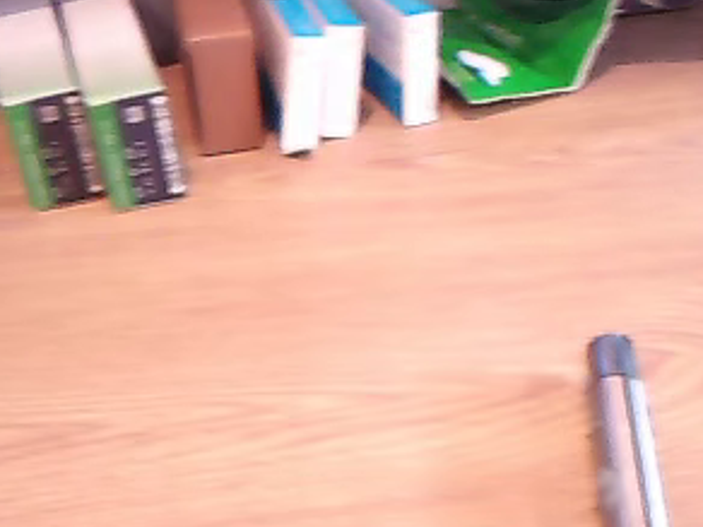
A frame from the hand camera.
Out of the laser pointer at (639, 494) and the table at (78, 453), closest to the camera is the laser pointer.
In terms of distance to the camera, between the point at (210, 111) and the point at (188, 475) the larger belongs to the point at (210, 111).
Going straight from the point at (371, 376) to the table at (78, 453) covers ten centimetres.
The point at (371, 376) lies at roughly thirty-six centimetres from the camera.
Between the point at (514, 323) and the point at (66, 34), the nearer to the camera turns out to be the point at (514, 323).
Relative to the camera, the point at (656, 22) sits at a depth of sixty centimetres.
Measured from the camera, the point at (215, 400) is thirty-five centimetres away.
